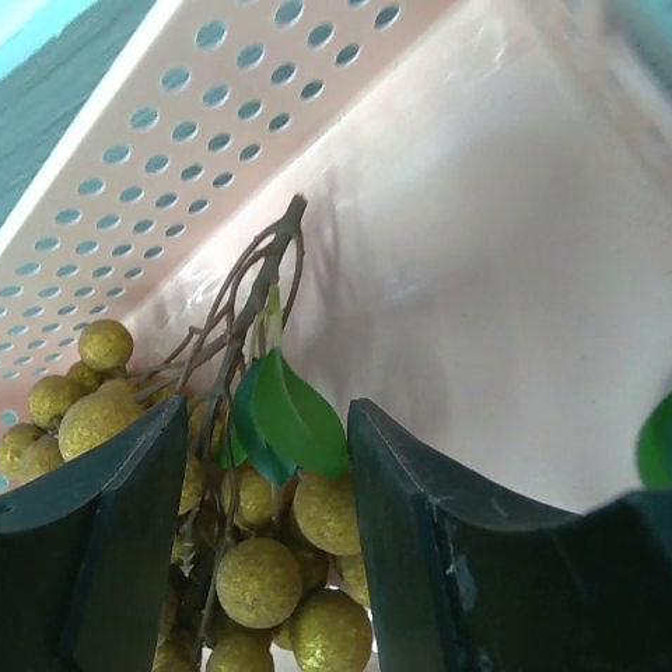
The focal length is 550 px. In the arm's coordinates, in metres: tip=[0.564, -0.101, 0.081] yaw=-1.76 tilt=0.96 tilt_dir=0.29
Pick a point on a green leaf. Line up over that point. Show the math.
Green leaf: pixel (307, 444)
Spot straight below the gripper: (362, 382)
Error right in the picture ≈ 0.003 m
Error up in the picture ≈ -0.013 m
Picture right, in the arm's axes = (cos(yaw), sin(yaw)) = (cos(-1.76), sin(-1.76)) = (-0.188, -0.982)
Picture up, in the arm's axes = (-sin(yaw), cos(yaw)) = (0.982, -0.188)
Move = error right · picture right + error up · picture up = 0.003 · (-0.188, -0.982) + (-0.013) · (0.982, -0.188) = (-0.013, -0.001) m
Goal = tip + move = (0.564, -0.101) + (-0.013, -0.001) = (0.551, -0.102) m
Length of the move = √((-0.013)² + (-0.001)²) = 0.013 m
Already lined up (within 0.02 m)? 0.013 < 0.02, so yes
